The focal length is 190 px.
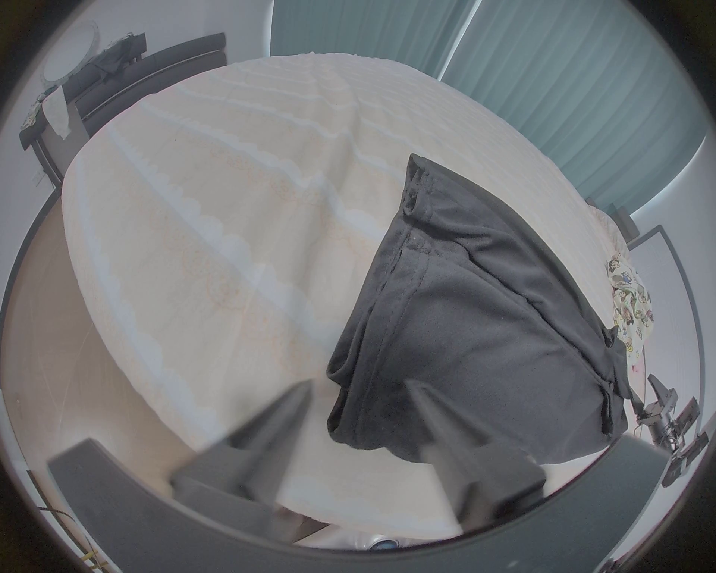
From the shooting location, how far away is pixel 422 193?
0.163 m

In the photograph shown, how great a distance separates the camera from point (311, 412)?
0.284ft

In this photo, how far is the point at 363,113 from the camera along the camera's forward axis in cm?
21.2

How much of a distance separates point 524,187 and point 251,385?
47.4 centimetres

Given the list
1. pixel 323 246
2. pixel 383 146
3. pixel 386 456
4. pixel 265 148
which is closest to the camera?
pixel 386 456

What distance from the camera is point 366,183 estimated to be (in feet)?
0.497

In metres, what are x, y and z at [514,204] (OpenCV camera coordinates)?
(0.231, -0.121, 0.221)

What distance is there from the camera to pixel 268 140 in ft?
0.485

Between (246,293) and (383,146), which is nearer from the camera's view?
(246,293)

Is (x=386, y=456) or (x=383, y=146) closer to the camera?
(x=386, y=456)

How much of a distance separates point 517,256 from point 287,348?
0.768 ft

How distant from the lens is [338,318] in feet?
0.351

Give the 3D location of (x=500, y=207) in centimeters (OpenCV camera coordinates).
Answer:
(17.3, -9.6, 18.9)

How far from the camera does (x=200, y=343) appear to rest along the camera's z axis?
0.081 metres

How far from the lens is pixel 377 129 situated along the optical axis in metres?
0.198

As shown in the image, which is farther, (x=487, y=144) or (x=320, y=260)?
(x=487, y=144)

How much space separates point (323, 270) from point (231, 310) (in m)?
0.056

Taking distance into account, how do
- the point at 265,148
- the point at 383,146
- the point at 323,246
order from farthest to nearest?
the point at 383,146 > the point at 265,148 > the point at 323,246

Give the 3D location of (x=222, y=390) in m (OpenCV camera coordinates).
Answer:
(-0.066, 0.050, 0.076)

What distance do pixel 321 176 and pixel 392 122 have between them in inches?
7.09

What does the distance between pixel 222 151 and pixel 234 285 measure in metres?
0.138

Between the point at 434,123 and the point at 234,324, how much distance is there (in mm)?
408

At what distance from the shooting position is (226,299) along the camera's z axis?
93 millimetres
